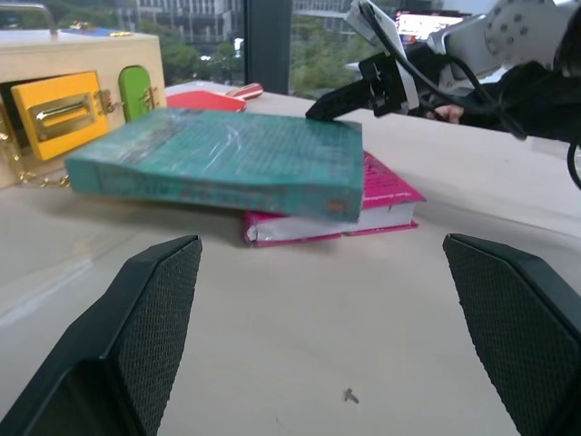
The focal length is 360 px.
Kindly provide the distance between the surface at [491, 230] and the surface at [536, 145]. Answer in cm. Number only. 30.7
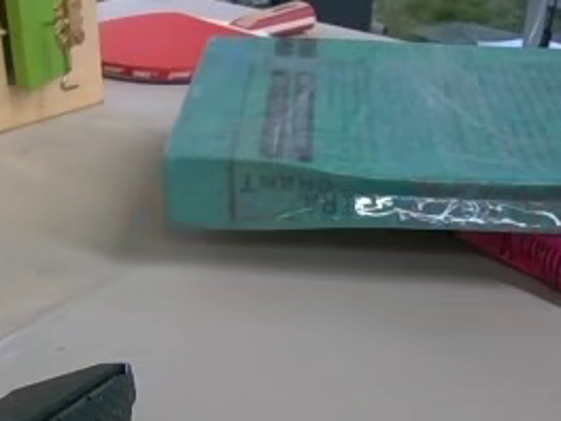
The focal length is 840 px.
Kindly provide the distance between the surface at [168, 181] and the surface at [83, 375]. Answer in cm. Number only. 25.3
